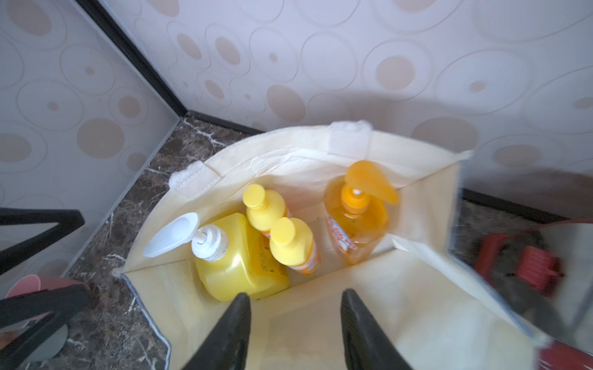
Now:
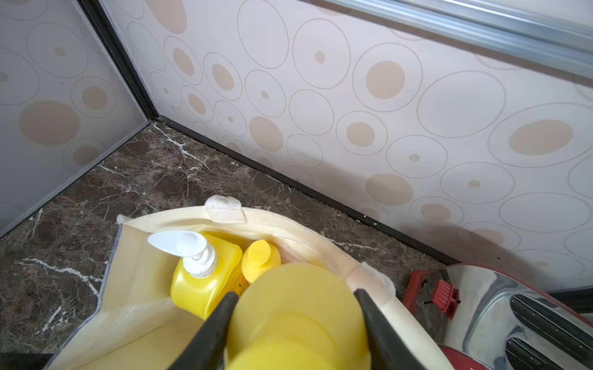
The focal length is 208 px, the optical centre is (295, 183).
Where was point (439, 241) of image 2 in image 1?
[525, 193]
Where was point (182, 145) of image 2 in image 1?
[210, 135]
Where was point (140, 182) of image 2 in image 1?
hidden
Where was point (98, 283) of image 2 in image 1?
hidden
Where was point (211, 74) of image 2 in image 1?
[217, 51]
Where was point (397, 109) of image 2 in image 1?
[442, 21]
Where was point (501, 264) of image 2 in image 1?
out of view
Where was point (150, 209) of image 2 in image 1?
hidden
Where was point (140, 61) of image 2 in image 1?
[156, 59]
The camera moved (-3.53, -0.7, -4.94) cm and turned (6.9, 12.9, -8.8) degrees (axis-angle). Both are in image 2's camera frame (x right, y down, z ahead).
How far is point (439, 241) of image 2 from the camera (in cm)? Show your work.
Same point in image 1: (525, 193)
Lens distortion: small
Without the rotation = (525, 193) rotated by (-6.9, -12.9, 8.8) degrees = (439, 241)
Disparity in x = 439 - 439 = 0 px, too small to triangulate
Estimated depth ≈ 53.3 cm
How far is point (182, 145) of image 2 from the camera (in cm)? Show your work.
Same point in image 1: (210, 135)
Lens distortion: small
Without the rotation = (210, 135) rotated by (-6.9, -12.9, 8.8) degrees = (160, 139)
Disparity in x = 160 - 182 = -22 px
Pixels from centre = 160 - 295 = -135 px
Depth = (focal length · move right - pixels from centre · move ahead) / disparity = (208 · (-3.53) - (-135) · (-4.94)) / (-22) = (-734.24 - 666.9) / (-22) = -1401.14 / (-22) = 63.7 cm
